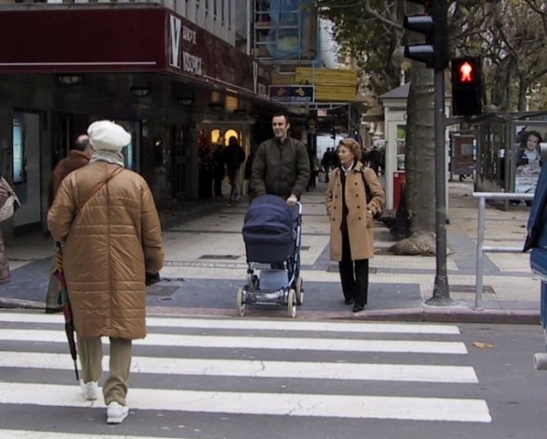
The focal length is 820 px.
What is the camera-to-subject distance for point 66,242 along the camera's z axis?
525cm

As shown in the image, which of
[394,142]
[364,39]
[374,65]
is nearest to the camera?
[394,142]

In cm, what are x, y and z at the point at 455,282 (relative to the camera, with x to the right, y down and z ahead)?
(243, 84, 1097)

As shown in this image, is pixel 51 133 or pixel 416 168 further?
pixel 51 133

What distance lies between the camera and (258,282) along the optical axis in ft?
30.1

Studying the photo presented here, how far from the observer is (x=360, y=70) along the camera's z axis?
5156cm

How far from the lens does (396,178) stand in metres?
19.1

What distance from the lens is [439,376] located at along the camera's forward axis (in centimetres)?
657

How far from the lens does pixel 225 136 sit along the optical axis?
1128 inches

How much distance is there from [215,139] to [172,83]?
1230 cm

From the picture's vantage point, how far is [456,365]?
695 centimetres

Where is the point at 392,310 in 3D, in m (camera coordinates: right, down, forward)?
(1.33, 1.01, 9.20)

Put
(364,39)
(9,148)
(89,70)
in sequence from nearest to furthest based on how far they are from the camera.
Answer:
(89,70)
(9,148)
(364,39)

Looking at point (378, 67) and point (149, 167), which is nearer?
point (149, 167)

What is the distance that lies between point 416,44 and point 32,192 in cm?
899

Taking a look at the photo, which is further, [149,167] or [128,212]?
[149,167]

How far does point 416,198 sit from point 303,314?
4.98m

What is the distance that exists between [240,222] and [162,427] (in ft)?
45.3

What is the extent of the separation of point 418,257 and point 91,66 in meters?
5.91

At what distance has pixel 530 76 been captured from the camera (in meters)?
33.7

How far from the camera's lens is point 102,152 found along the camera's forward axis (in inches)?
210

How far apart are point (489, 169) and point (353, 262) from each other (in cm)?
1861

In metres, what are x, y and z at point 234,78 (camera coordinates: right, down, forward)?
(-0.78, -2.81, 16.38)
